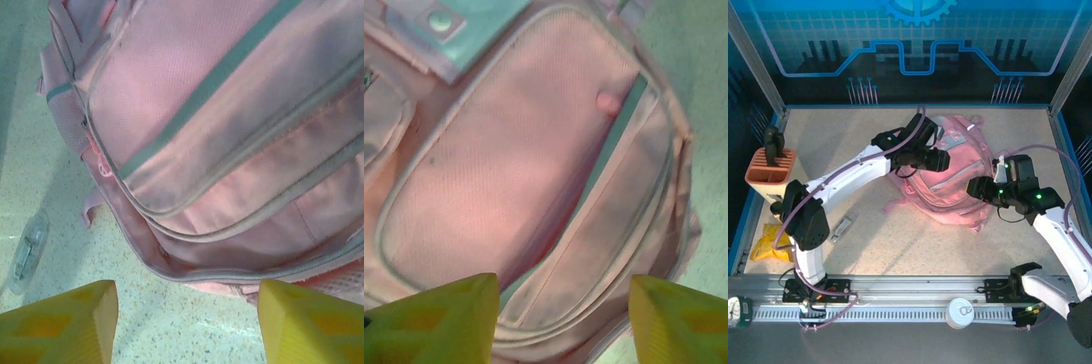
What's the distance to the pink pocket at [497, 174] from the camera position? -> 19.1 cm
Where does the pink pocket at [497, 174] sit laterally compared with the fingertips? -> Left: 4.3 cm
